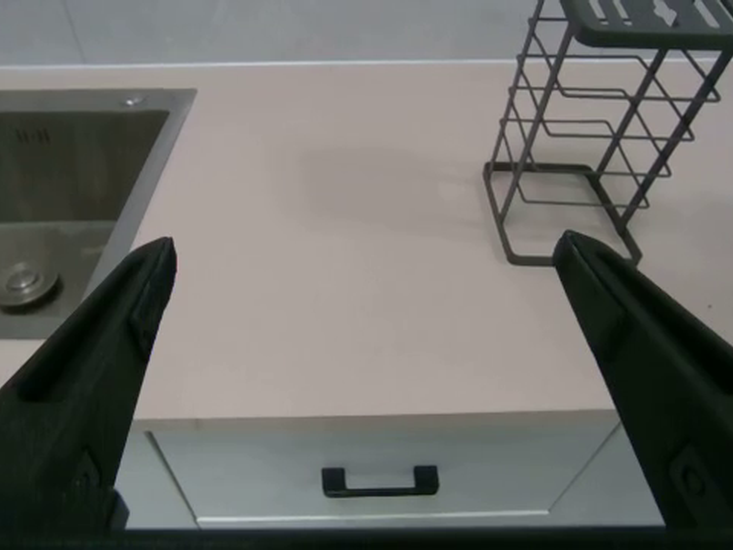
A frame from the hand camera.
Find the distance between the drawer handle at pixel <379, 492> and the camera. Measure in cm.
42.2 cm
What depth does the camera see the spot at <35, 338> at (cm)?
35.0 cm
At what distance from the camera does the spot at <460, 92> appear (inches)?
26.7 in
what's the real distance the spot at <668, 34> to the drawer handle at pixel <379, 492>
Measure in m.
0.394 m
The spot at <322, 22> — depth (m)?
0.703 m
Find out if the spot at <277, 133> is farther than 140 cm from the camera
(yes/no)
No
